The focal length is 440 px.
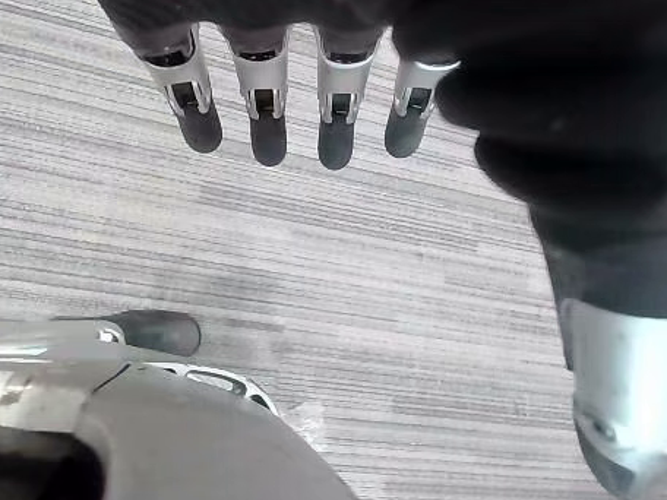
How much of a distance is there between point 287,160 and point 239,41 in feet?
1.649

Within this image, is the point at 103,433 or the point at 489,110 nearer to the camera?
the point at 489,110

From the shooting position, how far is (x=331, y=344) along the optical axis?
60.9 cm

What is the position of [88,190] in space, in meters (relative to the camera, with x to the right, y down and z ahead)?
(-0.293, -0.071, 0.528)

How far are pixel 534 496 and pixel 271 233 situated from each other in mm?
577

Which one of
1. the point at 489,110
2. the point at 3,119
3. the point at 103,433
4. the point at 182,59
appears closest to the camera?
the point at 489,110

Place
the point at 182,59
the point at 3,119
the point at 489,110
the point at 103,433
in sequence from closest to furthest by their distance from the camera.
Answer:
the point at 489,110 < the point at 182,59 < the point at 103,433 < the point at 3,119

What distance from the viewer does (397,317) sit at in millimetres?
638

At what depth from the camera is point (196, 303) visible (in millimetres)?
558

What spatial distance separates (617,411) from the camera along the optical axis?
0.275 ft

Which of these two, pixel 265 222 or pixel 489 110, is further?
pixel 265 222

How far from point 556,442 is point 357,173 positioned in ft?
1.732

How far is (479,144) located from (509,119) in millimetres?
13

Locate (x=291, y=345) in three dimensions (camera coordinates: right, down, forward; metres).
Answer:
(-0.055, 0.129, 0.593)

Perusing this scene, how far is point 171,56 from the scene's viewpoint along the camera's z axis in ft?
0.360

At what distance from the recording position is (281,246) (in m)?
0.592

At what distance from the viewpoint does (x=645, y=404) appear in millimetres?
80

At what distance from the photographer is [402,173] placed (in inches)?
25.45

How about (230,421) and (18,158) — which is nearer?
(230,421)

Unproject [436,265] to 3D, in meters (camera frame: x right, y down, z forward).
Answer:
(0.152, 0.023, 0.658)

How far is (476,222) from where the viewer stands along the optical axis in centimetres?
67.9

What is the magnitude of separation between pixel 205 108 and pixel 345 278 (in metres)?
0.483

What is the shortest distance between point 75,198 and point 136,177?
74mm
